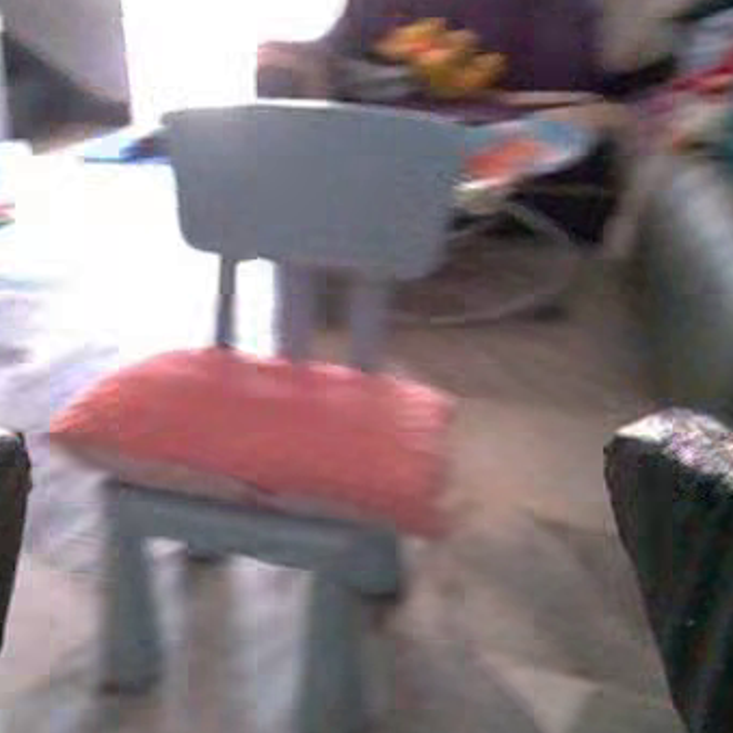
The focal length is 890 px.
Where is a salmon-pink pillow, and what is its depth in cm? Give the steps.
Pixel: (221, 424)
Endpoints: (83, 397), (445, 462)
Size in the image = √((445 - 83)² + (462 - 397)²) = 368 px
Real size ≈ 39.5 cm
Distance from the camera = focal length · real size / size in the image = 890 · 39.5 / 368 = 95.5 cm
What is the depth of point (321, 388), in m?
0.979
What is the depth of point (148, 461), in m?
0.910
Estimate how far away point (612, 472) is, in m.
0.102
